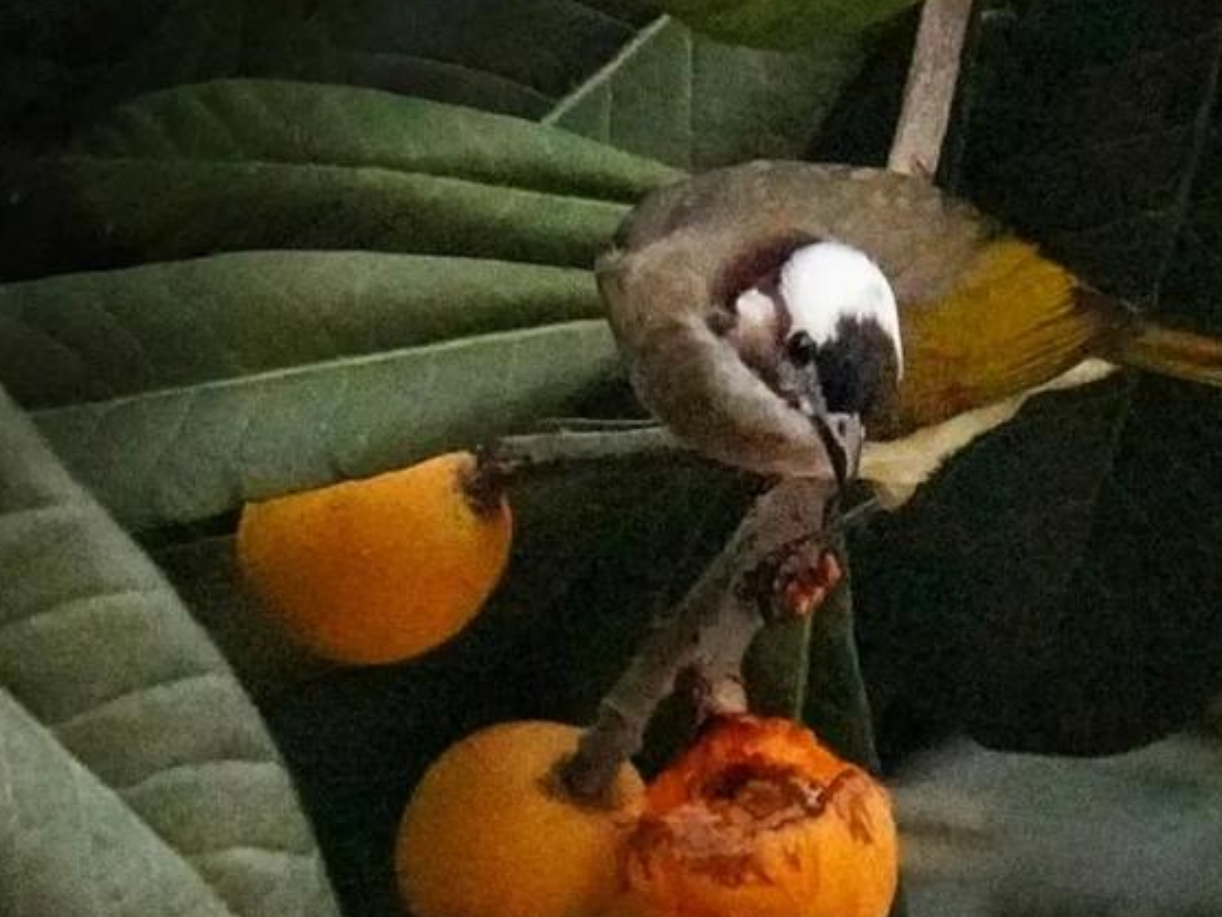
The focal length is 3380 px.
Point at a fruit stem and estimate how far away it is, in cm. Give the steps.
Position in the image: (713, 627)
Edges: (568, 794), (834, 484)
Size in pixels = √((834 − 568)² + (794 − 484)²) = 408 px
Physical size ≈ 5.5 cm
Depth = focal length × physical size ÷ size in pixels = 3380 × 5.5 ÷ 408 = 45.6 cm
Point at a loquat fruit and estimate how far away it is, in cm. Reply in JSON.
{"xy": [759, 860], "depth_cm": 42.9}
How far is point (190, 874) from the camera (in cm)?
39.7
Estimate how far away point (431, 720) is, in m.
0.526
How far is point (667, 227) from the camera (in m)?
0.451
